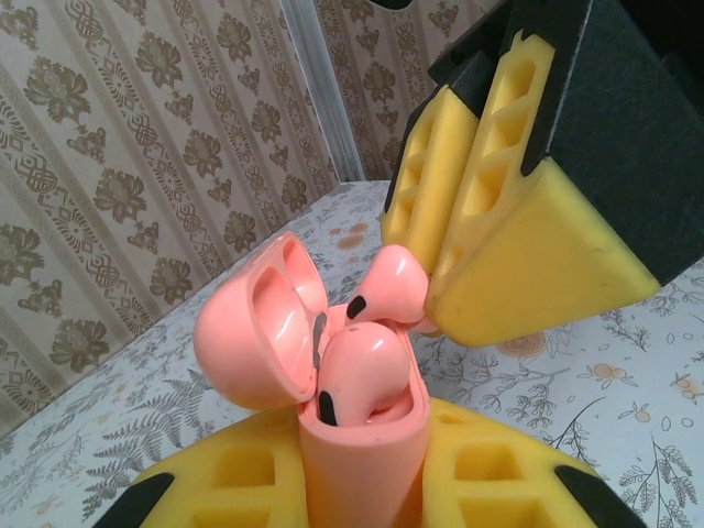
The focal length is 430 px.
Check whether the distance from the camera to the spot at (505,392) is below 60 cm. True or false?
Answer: true
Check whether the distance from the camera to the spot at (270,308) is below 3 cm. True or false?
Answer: false
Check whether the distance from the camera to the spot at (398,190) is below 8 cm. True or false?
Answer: false
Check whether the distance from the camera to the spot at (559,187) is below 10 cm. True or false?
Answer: true
